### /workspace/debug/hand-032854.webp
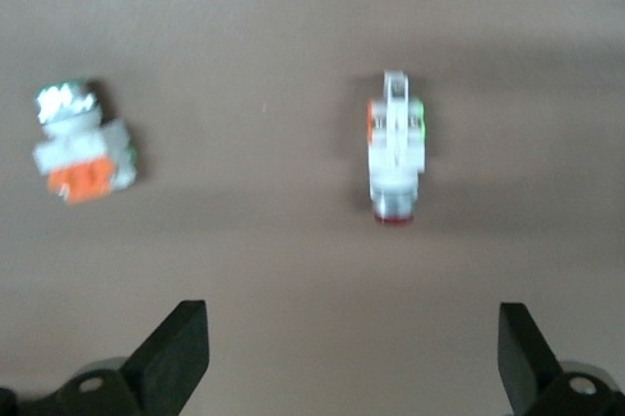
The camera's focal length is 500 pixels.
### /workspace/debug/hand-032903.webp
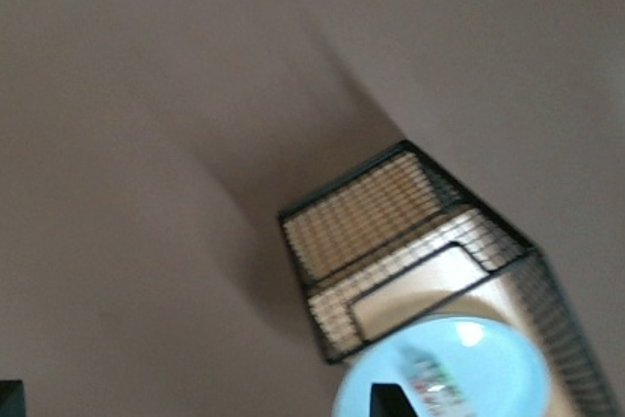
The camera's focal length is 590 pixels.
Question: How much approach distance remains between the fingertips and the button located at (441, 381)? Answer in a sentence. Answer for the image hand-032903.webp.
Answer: Looking down the gripper's axis, the fingertips are behind the button located at (441, 381) by 341 mm.

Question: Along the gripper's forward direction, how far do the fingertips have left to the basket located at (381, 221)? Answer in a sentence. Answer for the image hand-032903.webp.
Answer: The forward distance from the fingertips along the gripper's pointing direction to the basket located at (381, 221) is 348 mm.

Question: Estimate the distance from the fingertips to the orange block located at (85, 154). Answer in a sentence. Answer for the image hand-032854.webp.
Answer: The orange block located at (85, 154) sits 192 mm from the gripper's fingertips.

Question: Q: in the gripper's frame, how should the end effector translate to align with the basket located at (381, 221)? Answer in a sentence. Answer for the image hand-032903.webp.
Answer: The gripper is lined up with the basket located at (381, 221) once it moves 138 mm right and 8 mm up.

